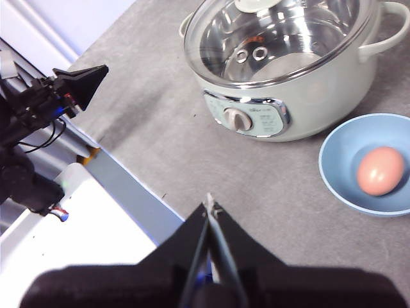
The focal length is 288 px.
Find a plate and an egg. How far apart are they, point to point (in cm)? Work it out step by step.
Plate: pixel (343, 176), depth ≈ 35.3 cm
Egg: pixel (380, 171), depth ≈ 31.8 cm
Difference in the image plane ≈ 2.7 cm
Depth difference = 35.3 - 31.8 = 3.5 cm
Total distance = √(difference in the image plane² + depth difference²) = √(2.7² + 3.5²) = 4.4 cm
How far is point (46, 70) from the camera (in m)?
1.41
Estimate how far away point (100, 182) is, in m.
0.54
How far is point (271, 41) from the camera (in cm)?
46.3
